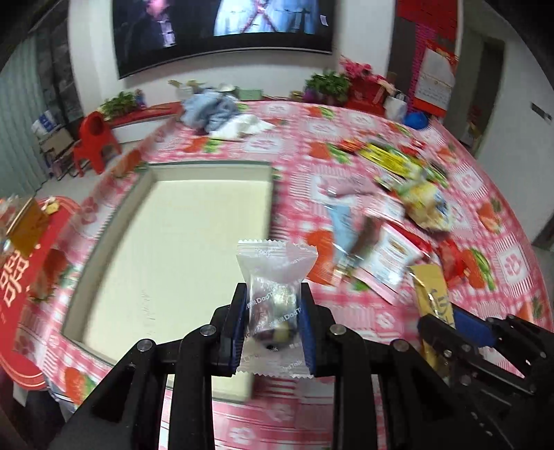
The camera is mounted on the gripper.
A string stretched from the point at column 206, row 150 to the point at column 362, row 99 would measure 144 cm.
Measured from the camera, the closer of the shallow cream tray at column 208, row 166 and the point at column 144, row 97 is the shallow cream tray at column 208, row 166.
From the viewpoint of this photo, the point at column 93, row 203 is 25 cm away.
The point at column 311, row 168 has a depth from the camera of 34 cm.
The depth of the point at column 362, row 99 is 124 cm.
